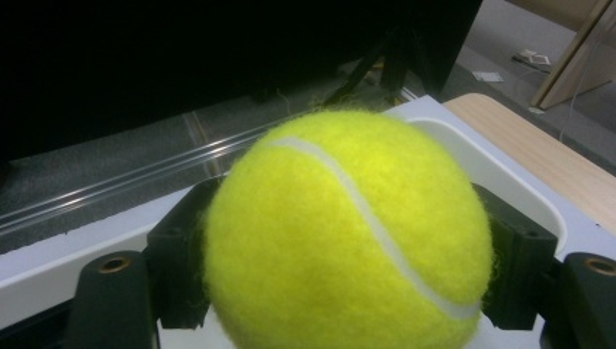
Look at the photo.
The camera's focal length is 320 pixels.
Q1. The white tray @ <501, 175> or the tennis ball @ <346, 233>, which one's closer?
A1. The nearer one is the tennis ball.

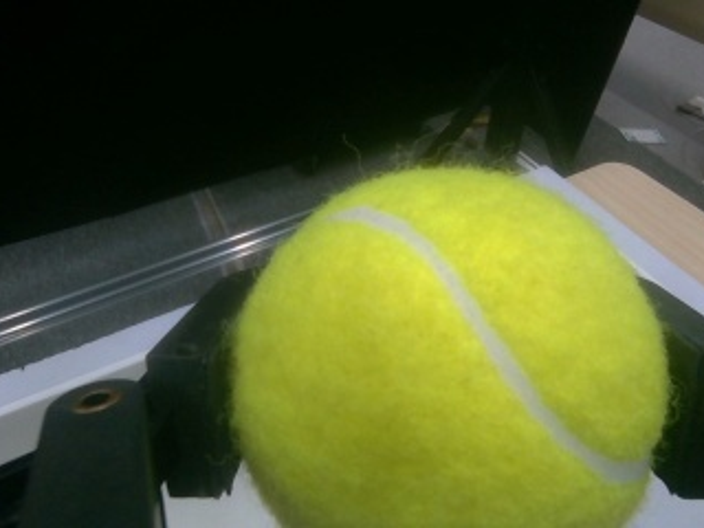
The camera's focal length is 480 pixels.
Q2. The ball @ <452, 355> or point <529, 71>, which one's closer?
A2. The nearer one is the ball @ <452, 355>.

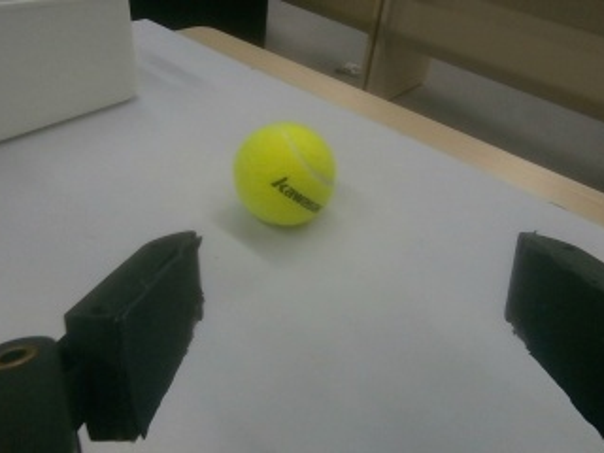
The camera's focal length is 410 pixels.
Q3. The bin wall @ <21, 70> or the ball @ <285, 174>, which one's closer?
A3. The nearer one is the ball.

